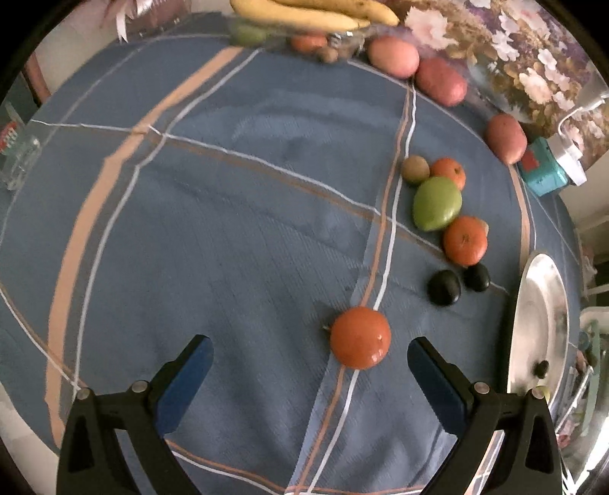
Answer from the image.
Operator: Please compute the straight-line distance between the surface at (325, 374) and the lone orange at (360, 338). A rough figure will do.
Robot: 37 mm
Operator: From where the camera sits, does the surface at (144, 251) lie nearer than the surface at (287, 140)?
Robot: yes
Operator: How far does the camera sit from the lone orange at (360, 338)? A rough figure will do.
Robot: 115 mm
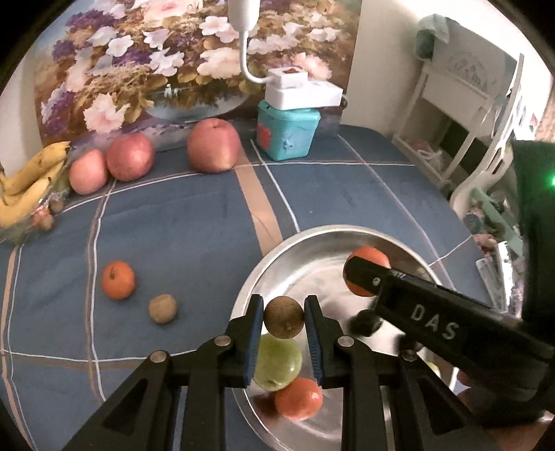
Operator: Please compute the straight-line distance between the steel bowl at (323, 234) and the small brown round fruit at (283, 317). A rough figure will do.
Robot: 106 mm
Operator: From where the camera sits, does the teal box at (288, 130) lie nearer than the green fruit at (279, 363)?
Robot: no
Operator: How far does the camera sit from the steel bowl at (323, 234)? A rough figure will do.
Robot: 200 mm
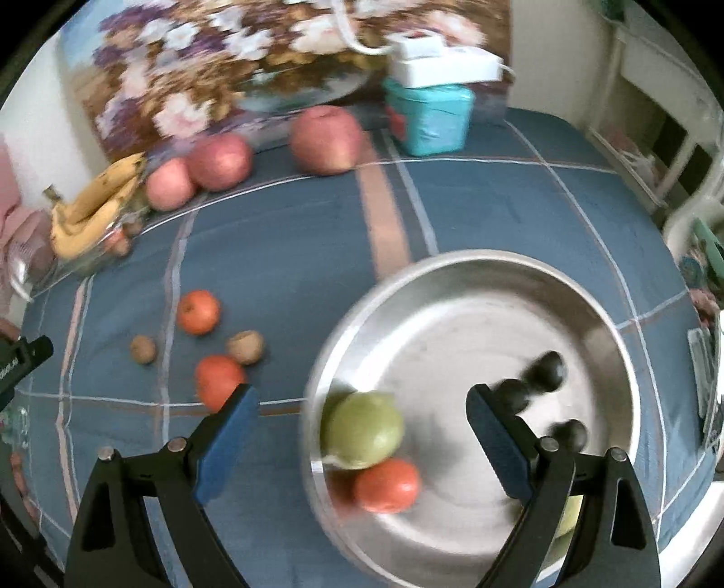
Operator: Please compute the straight-line distance between the teal box at (430, 116) and the steel bowl at (588, 317). A rough figure will do.
Robot: 230 mm
Operator: From where the camera sits, does the steel bowl at (588, 317) lie nearer than the teal box at (430, 116)?
Robot: yes
Operator: How far does the camera sit from the green fruit at (364, 430)? A rough figure will do.
Robot: 128 mm
